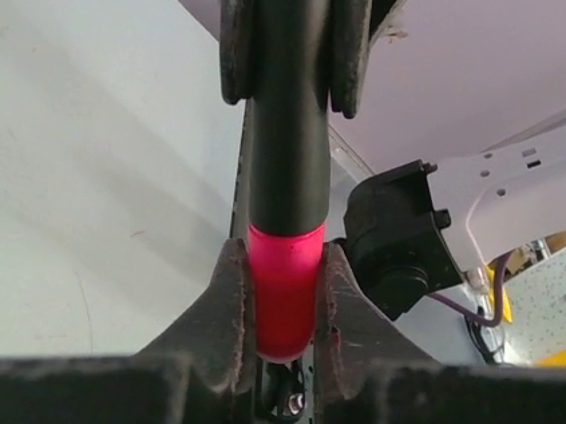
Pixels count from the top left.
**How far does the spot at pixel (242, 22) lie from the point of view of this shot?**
around 3.8 inches

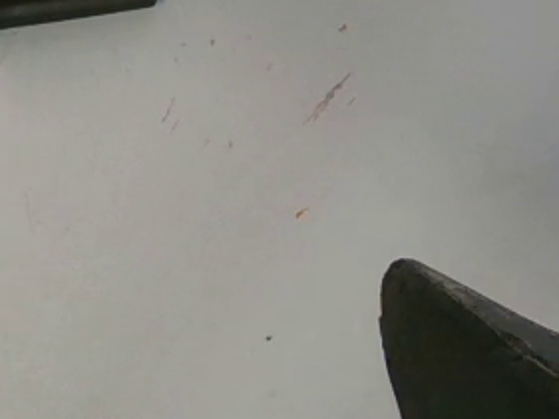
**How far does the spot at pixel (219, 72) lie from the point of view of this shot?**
around 12.0 inches

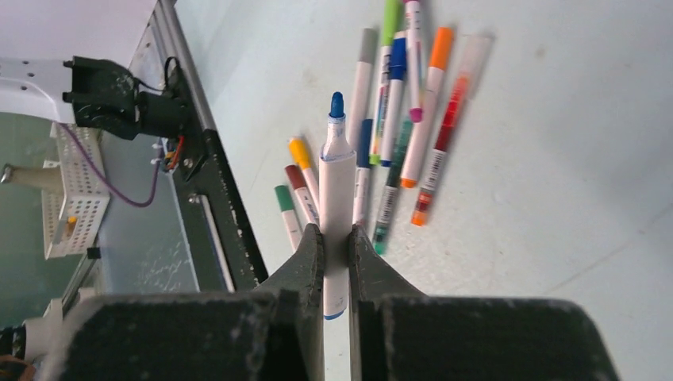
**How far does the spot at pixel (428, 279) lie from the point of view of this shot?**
around 10.1 inches

